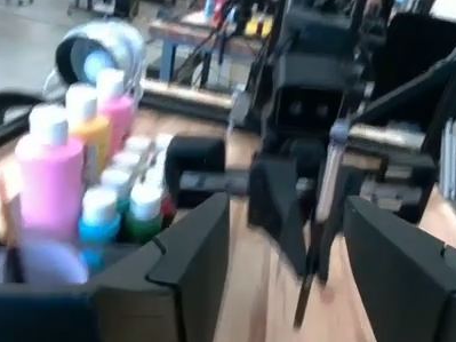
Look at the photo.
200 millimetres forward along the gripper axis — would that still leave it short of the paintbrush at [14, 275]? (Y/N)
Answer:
N
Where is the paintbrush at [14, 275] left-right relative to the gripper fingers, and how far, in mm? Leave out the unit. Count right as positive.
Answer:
-150
